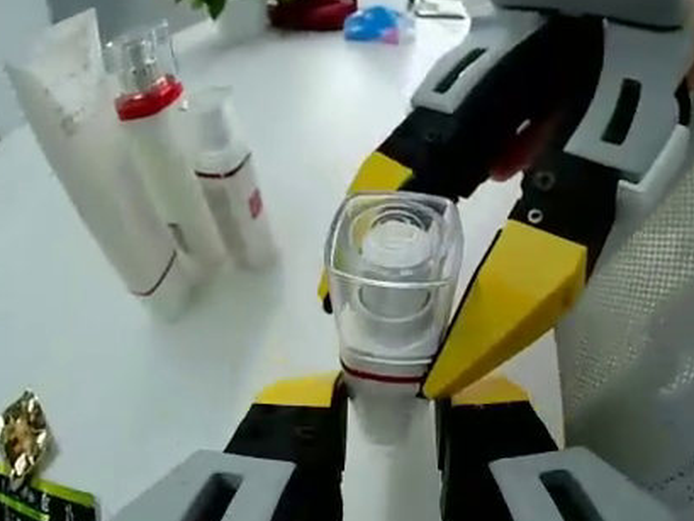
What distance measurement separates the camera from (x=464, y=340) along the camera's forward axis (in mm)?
75

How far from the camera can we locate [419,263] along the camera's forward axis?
0.238ft

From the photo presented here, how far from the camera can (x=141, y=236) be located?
176 millimetres

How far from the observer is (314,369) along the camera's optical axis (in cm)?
19.2

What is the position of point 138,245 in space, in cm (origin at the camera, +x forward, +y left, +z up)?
(17.5, 11.6, 0.5)

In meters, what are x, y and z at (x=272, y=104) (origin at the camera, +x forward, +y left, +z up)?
(0.443, 0.104, 0.206)

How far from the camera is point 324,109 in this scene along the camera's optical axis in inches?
16.36

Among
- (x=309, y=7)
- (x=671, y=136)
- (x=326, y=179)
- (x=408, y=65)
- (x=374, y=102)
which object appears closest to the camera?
(x=671, y=136)

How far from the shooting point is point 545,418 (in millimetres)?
155

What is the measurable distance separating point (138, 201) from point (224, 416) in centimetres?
12.4

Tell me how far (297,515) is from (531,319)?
0.062 m

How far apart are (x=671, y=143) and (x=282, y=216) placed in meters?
0.260

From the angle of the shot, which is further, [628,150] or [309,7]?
[309,7]

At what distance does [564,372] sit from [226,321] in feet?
0.683

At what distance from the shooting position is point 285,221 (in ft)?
0.906

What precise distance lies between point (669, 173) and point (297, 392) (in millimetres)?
112

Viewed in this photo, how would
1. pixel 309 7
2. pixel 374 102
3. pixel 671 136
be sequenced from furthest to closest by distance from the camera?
pixel 309 7 > pixel 374 102 > pixel 671 136

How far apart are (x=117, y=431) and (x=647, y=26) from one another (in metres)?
0.301

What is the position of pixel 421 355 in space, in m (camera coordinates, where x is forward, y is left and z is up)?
(0.082, -0.017, -0.023)

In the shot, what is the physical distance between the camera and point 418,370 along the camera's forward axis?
8.6cm

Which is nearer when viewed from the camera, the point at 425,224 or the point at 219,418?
the point at 425,224

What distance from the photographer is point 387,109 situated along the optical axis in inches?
15.99

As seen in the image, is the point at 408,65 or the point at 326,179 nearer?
the point at 326,179
